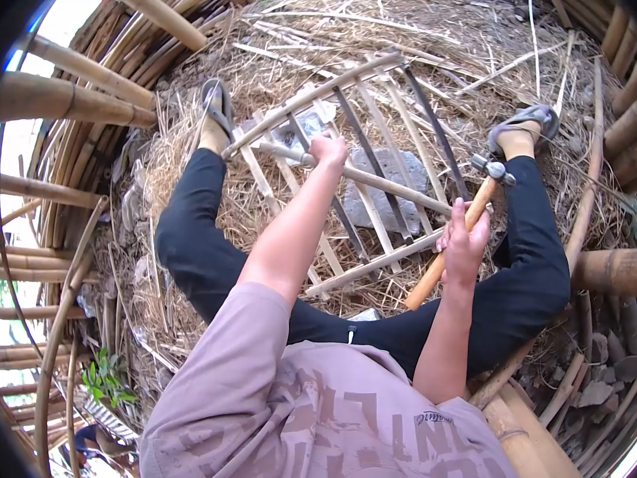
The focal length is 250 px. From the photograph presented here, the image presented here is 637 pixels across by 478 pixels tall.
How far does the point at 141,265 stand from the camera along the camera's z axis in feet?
2.873

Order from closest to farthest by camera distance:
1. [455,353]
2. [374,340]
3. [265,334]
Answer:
1. [265,334]
2. [455,353]
3. [374,340]

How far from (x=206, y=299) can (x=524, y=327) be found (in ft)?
1.837

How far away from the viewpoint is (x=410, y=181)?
53.2 cm

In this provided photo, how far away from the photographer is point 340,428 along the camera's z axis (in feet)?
0.682

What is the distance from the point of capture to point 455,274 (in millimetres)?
289

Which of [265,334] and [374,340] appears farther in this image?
[374,340]

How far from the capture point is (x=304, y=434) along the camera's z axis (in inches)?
6.46

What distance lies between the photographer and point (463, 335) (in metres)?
0.294

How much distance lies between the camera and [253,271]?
0.298 m

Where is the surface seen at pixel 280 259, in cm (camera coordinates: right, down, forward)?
(-4.9, 2.6, 31.3)

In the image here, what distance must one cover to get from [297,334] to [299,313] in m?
0.051

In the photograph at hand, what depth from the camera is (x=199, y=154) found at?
2.008 feet

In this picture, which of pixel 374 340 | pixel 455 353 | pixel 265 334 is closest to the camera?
pixel 265 334

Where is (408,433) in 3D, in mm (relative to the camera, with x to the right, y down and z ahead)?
(102, 231, 207)

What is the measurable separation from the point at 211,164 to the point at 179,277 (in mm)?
357

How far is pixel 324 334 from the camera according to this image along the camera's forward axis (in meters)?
0.430

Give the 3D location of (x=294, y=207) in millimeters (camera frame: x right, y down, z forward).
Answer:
(-35, -46, 359)

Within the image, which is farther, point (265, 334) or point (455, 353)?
point (455, 353)

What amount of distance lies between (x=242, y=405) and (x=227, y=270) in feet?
0.962

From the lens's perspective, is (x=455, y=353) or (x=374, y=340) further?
(x=374, y=340)

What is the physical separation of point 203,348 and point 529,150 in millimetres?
752

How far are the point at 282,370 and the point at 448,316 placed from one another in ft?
0.807
